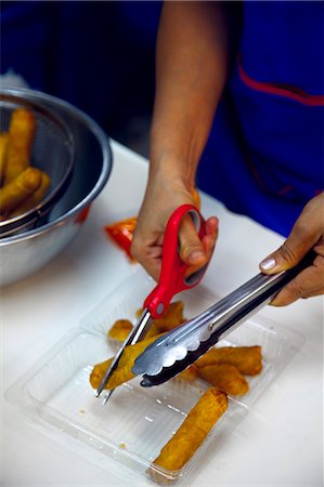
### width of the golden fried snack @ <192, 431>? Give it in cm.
2.1 cm.

